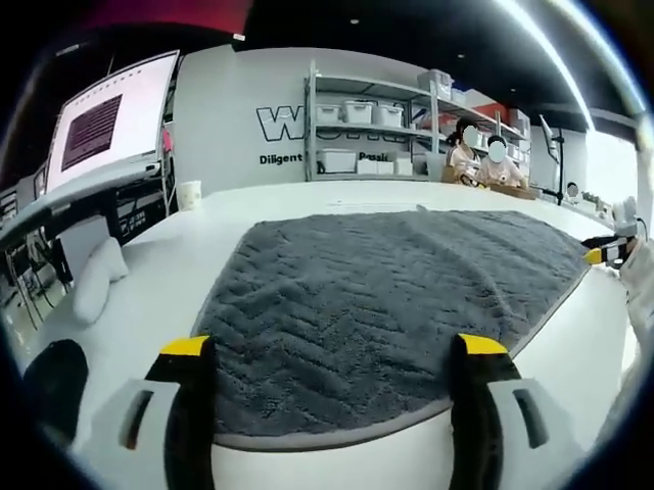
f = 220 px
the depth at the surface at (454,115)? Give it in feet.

8.9 feet

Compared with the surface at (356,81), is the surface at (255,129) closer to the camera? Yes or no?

no

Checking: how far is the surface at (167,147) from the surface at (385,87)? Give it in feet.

8.6 feet

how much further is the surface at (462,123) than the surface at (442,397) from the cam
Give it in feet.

4.2 feet

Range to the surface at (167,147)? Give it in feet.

5.7 feet

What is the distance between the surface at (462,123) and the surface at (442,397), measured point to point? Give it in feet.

6.6 feet

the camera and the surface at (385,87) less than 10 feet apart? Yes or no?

yes

